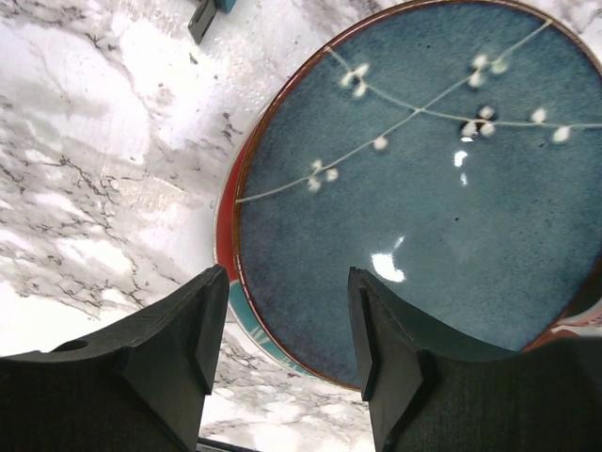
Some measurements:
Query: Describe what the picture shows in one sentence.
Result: A black two-fingered gripper is above a glossy blue plate with a pale branch pattern and a red and teal edge, on a white and grey marbled surface.
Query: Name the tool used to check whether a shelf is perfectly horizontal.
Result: A spirit level
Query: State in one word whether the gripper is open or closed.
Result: Open
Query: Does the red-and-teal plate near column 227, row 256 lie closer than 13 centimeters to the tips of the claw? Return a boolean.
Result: true
